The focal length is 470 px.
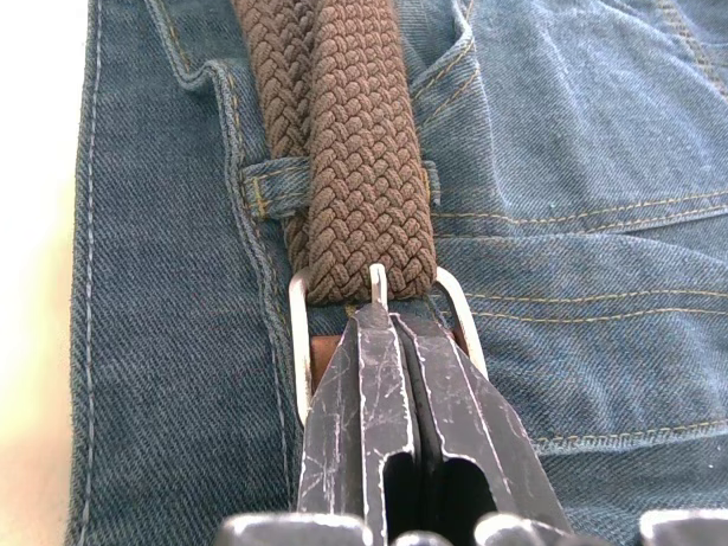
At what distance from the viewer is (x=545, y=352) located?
0.118 m

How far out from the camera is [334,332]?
106mm

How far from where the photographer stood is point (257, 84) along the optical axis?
4.63 inches

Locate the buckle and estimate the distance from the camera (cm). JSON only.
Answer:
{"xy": [300, 333], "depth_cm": 9.9}

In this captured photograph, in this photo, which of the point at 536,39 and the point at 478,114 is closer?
the point at 478,114

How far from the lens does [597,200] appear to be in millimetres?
154

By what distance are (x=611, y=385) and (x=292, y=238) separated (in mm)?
90

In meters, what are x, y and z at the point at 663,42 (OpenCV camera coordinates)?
(0.138, -0.107, 0.212)

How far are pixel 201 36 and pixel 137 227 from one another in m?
0.062

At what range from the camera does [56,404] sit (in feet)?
0.306

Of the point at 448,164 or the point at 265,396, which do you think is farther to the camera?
the point at 448,164

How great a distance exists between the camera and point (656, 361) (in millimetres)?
127

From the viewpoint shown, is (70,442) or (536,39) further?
(536,39)

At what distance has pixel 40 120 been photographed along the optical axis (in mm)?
116

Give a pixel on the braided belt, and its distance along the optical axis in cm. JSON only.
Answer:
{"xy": [355, 167], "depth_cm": 10.4}

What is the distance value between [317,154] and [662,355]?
10.8cm

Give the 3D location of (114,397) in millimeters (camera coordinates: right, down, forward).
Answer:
(-50, 25, 92)

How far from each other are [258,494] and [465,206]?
8.9 centimetres

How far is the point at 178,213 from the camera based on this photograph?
113mm
